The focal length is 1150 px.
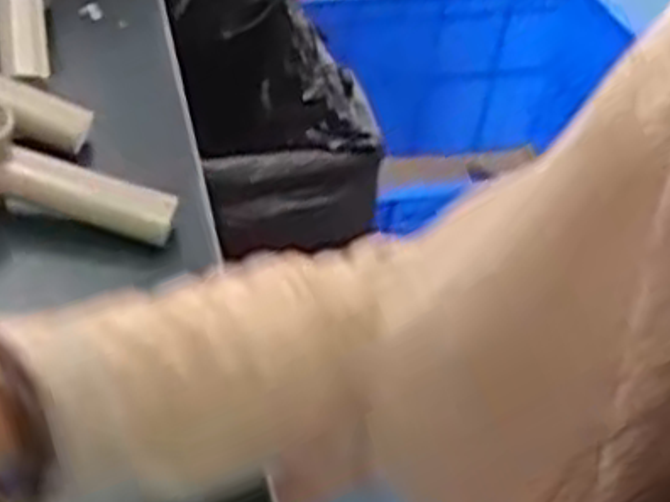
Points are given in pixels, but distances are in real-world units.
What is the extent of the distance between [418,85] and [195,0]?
537 mm

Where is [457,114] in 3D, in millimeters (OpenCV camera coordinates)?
(178, -206, 1797)

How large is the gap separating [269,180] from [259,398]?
564mm

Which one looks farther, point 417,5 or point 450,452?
point 417,5

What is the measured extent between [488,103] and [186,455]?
4.770ft

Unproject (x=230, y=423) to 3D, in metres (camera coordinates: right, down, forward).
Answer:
(-0.038, 0.063, 0.424)

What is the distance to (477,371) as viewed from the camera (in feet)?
1.179

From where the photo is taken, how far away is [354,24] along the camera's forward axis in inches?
68.30

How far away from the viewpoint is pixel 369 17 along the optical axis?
1751mm

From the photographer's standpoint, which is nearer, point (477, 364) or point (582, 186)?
point (582, 186)

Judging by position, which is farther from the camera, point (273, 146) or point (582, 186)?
point (273, 146)

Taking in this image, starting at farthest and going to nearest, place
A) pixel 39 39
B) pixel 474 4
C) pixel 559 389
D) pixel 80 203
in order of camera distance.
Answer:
pixel 474 4, pixel 39 39, pixel 80 203, pixel 559 389

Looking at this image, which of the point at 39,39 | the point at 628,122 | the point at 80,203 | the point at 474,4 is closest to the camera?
the point at 628,122

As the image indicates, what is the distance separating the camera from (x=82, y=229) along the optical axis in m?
0.653

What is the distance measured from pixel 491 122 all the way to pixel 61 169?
4.127ft

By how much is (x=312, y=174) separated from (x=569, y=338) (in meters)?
0.667

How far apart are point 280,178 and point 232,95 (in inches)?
8.54

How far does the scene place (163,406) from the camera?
40.4 cm

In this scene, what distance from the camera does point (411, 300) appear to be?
0.413 meters

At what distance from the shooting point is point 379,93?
1.716m

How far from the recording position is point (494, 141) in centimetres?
185.7

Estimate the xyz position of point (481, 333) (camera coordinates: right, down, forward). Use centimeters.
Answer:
(4.2, 2.5, 36.1)

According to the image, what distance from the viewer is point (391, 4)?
1.785 m
